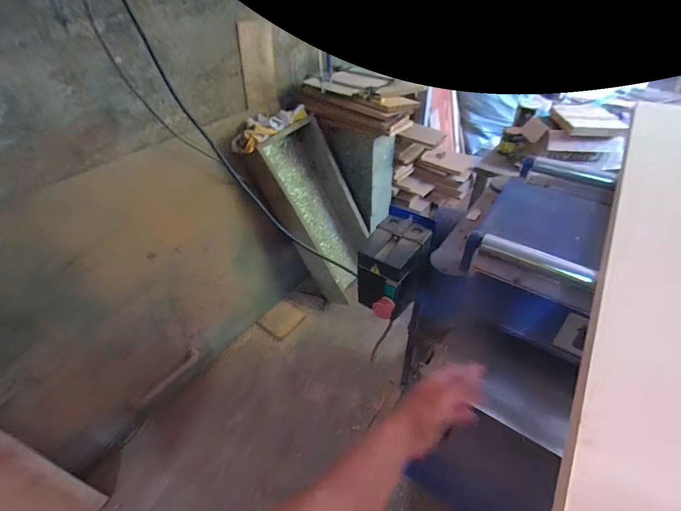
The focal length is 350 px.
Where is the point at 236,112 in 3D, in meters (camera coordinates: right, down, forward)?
(-0.411, -0.564, 1.381)

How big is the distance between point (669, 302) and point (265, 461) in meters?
1.31

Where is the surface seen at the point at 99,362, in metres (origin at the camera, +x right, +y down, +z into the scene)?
(-0.885, 0.392, 1.288)

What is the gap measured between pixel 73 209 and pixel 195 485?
103.8cm

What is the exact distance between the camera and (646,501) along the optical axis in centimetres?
28.6

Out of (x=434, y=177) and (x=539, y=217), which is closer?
(x=539, y=217)

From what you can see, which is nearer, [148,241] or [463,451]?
[463,451]

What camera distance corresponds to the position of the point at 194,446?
1.32m

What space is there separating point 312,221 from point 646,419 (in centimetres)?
144.6

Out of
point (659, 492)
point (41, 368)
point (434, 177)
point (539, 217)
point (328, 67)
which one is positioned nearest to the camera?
point (659, 492)

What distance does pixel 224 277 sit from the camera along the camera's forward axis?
156.0cm

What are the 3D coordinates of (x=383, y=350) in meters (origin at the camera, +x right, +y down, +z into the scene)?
(0.185, 0.411, 1.509)

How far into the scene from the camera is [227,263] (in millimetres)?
1563

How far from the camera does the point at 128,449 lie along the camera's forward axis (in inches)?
51.29

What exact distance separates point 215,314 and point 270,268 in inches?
13.13

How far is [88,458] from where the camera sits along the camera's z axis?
4.096 ft

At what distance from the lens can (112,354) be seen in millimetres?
1308

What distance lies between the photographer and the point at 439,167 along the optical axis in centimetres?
180.3

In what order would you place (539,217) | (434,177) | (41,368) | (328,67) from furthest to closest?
(434,177) → (328,67) → (41,368) → (539,217)

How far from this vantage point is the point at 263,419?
4.573 ft

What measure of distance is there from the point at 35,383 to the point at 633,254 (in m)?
1.62

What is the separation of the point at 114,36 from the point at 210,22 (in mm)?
382

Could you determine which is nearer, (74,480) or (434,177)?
(74,480)
